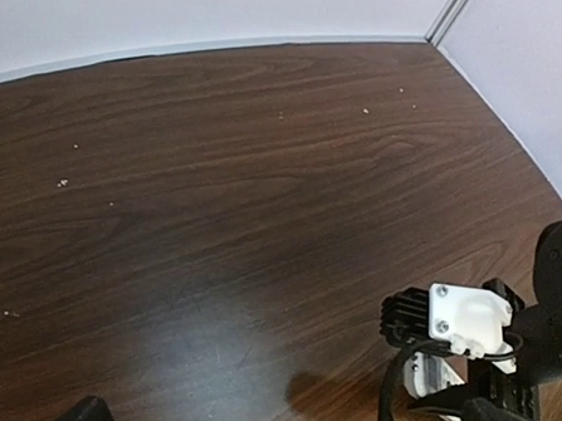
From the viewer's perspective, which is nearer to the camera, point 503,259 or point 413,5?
point 503,259

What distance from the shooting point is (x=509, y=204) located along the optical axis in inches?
23.18

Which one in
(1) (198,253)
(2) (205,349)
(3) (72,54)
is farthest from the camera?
(3) (72,54)

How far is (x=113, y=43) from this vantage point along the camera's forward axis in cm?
51.0

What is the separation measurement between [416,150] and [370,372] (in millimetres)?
334

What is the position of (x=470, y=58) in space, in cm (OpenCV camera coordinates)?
(40.8, -32.7, 80.9)

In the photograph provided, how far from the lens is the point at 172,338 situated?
0.337m

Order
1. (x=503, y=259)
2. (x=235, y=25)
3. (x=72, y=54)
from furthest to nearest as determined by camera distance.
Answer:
(x=235, y=25) > (x=503, y=259) > (x=72, y=54)

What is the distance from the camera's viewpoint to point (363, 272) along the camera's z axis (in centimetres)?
43.5

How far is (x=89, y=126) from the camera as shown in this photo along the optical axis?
16.87 inches

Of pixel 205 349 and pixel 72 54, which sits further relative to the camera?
pixel 72 54

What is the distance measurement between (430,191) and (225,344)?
0.341 m

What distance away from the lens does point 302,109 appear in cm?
54.7

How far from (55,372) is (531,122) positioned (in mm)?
863

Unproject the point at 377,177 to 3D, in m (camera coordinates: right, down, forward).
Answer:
(0.121, -0.041, 0.521)

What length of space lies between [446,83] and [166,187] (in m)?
0.571

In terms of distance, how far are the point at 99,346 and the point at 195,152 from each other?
0.754ft

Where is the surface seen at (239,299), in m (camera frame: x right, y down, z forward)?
(-0.037, 0.081, 0.376)

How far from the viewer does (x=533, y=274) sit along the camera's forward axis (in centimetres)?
18.6

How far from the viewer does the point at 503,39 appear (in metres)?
0.732

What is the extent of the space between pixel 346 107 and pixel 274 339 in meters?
0.352

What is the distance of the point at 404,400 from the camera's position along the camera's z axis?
1.202 ft

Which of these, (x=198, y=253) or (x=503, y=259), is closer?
(x=198, y=253)
